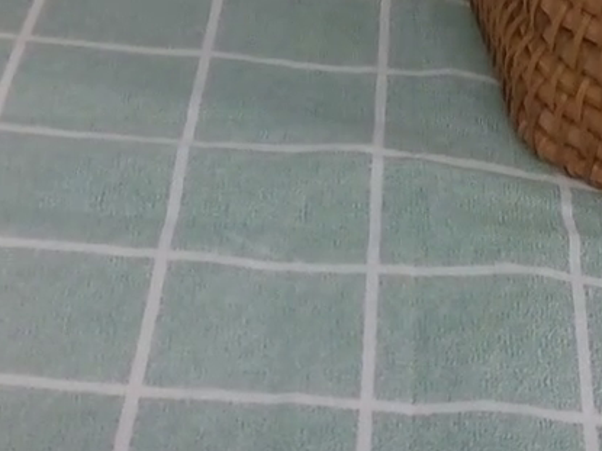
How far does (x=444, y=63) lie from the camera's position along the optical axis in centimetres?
36.6

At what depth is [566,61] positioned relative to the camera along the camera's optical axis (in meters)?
0.319

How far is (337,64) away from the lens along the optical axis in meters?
0.364

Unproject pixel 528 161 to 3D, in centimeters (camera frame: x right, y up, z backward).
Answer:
(5.9, 1.7, -33.6)

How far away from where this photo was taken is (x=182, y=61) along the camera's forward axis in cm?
36.1

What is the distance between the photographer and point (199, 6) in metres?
0.381

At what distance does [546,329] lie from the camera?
0.955ft

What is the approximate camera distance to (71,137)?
13.16 inches

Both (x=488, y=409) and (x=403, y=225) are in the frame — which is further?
(x=403, y=225)

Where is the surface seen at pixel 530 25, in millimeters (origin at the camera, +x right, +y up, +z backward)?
(58, 50, -328)

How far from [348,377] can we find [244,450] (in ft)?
0.095

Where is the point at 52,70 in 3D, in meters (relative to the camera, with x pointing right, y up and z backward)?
(-0.065, 0.041, -0.355)

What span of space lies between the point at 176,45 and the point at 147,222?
7.3 cm

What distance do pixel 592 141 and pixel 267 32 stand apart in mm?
101

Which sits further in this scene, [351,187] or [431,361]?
[351,187]

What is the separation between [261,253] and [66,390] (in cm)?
5.8

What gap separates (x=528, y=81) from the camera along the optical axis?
0.331 meters

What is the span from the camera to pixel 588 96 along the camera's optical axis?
0.317 m

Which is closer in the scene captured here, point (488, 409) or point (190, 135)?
point (488, 409)

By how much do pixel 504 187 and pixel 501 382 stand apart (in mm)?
66
